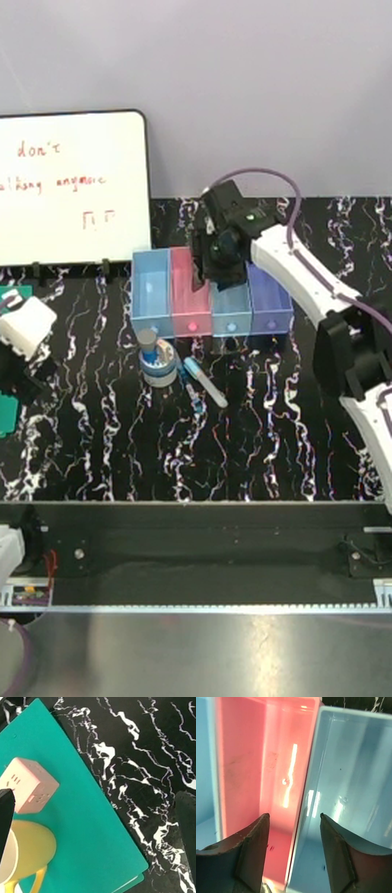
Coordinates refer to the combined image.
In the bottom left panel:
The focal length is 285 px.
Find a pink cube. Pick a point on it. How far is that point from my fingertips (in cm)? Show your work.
Where the fingertips would meet: at (94, 797), depth ≈ 14.9 cm
Pink cube: at (25, 785), depth ≈ 40.3 cm
Forward = object depth - fingertip depth = 40.3 - 14.9 = 25.4 cm
Right of the fingertips ≈ -10.0 cm
Down from the fingertips ≈ 1.6 cm
Straight-line distance = √(forward² + right² + down²) = √(25.4² + (-10.0)² + 1.6²) = 27.3 cm
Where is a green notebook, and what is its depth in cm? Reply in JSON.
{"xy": [82, 831], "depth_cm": 41.6}
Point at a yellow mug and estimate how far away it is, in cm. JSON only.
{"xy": [31, 853], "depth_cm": 36.7}
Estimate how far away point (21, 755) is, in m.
0.48
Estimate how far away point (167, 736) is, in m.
0.38
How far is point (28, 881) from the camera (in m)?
0.44
